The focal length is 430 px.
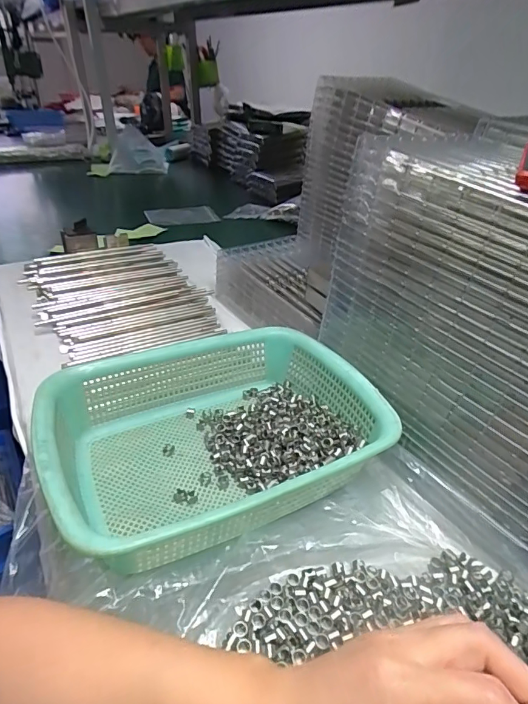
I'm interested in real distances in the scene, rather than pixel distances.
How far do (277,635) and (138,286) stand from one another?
55.8cm

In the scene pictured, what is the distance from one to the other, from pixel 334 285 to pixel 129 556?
31.5 centimetres

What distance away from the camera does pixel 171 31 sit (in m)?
1.429

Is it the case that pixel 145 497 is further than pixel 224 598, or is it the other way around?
pixel 145 497

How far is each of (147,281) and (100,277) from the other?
3.08 inches

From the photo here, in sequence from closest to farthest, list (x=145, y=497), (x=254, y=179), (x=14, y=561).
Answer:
(x=14, y=561)
(x=145, y=497)
(x=254, y=179)

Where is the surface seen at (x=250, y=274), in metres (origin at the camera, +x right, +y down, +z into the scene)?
(-0.020, -0.119, 0.660)

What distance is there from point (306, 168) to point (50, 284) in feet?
1.507

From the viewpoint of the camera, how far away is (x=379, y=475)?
420 mm

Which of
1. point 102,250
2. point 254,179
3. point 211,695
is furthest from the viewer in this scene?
point 254,179

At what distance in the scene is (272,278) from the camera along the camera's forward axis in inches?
25.73

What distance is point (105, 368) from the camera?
43.8 cm

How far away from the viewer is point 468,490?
37.1 centimetres

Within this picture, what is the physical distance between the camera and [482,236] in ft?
1.020

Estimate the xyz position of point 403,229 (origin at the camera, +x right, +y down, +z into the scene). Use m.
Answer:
(0.118, -0.104, 0.364)

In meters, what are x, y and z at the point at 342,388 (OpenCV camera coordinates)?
(0.085, 0.040, 0.462)

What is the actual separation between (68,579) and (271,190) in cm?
110.7

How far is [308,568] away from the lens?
344 mm

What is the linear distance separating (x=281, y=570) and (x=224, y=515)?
3.41 inches

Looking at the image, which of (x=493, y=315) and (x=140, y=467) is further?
(x=140, y=467)

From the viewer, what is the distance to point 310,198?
73.9 centimetres

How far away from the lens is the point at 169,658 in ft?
0.781

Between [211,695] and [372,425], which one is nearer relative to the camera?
[211,695]
